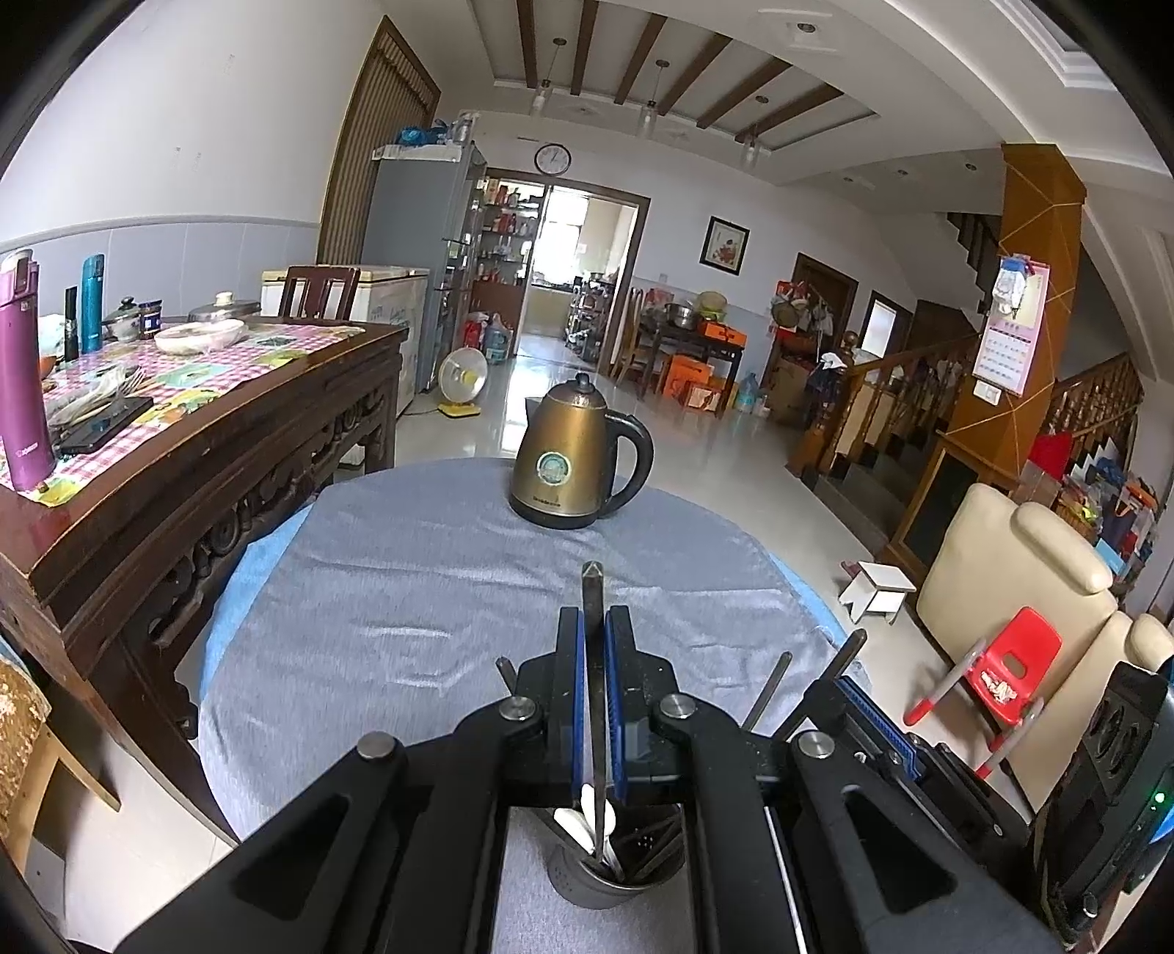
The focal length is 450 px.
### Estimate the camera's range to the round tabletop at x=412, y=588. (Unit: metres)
About 0.519 metres

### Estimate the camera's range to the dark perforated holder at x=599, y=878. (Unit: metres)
About 0.197 metres

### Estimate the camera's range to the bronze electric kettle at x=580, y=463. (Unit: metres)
About 0.679 metres

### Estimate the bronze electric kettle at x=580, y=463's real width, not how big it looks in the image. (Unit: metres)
About 0.208 metres

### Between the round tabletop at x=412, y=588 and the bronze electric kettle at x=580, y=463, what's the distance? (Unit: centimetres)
About 30.8 centimetres

